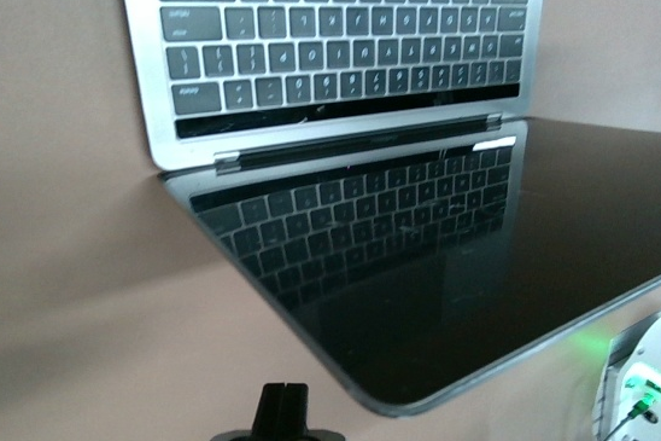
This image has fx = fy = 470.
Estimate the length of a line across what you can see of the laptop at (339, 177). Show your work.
True span ≈ 19.6 cm
Edge pixels: (162, 177), (520, 177)
Span in the image = 520 - 162 = 358 px
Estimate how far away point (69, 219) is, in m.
0.245
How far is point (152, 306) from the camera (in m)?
0.284
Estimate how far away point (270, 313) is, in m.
0.330
